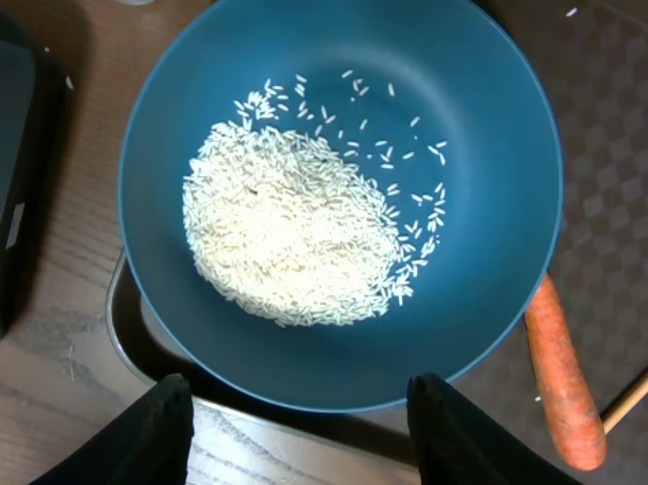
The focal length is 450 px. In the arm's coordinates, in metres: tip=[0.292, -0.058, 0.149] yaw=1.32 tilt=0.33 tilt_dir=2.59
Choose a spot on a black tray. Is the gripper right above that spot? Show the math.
Black tray: at (636, 67)
Where the gripper would land: (272, 264)
Error right in the picture ≈ 0.205 m
Error up in the picture ≈ 0.110 m
Picture right, in the arm's axes = (cos(yaw), sin(yaw)) = (cos(1.32), sin(1.32)) = (0.248, 0.969)
Picture up, in the arm's axes = (-sin(yaw), cos(yaw)) = (-0.969, 0.248)
Move = error right * picture right + error up * picture up = 0.205 * (0.248, 0.969) + 0.110 * (-0.969, 0.248) = (-0.056, 0.226) m
New position = tip + move = (0.292, -0.058) + (-0.056, 0.226) = (0.236, 0.168) m
Length of the move = sqrt((-0.056)^2 + 0.226^2) = 0.233 m
Lined up (within 0.02 m)? 0.233 >= 0.02, so no
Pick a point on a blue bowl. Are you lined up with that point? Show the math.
Blue bowl: at (417, 40)
Where the gripper would land: (272, 264)
Error right in the picture ≈ 0.070 m
Error up in the picture ≈ 0.114 m
Picture right, in the arm's axes = (cos(yaw), sin(yaw)) = (cos(1.32), sin(1.32)) = (0.248, 0.969)
Picture up, in the arm's axes = (-sin(yaw), cos(yaw)) = (-0.969, 0.248)
Move = error right * picture right + error up * picture up = 0.070 * (0.248, 0.969) + 0.114 * (-0.969, 0.248) = (-0.093, 0.096) m
New position = tip + move = (0.292, -0.058) + (-0.093, 0.096) = (0.199, 0.038) m
Length of the move = sqrt((-0.093)^2 + 0.096^2) = 0.134 m
Lined up (within 0.02 m)? 0.134 >= 0.02, so no
